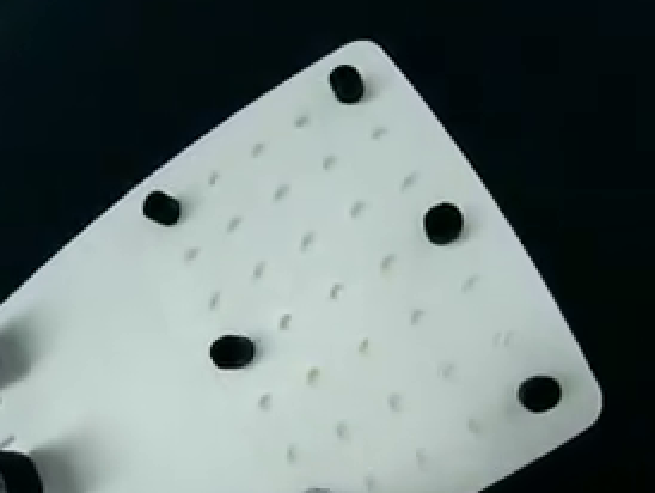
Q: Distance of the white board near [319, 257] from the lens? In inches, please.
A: 6.7 inches.
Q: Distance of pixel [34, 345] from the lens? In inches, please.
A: 7.5 inches.
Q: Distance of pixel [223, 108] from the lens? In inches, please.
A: 7.8 inches.
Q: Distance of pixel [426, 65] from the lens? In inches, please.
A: 7.2 inches.
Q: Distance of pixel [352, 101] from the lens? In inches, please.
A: 7.0 inches.
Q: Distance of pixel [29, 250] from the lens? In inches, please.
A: 8.3 inches.
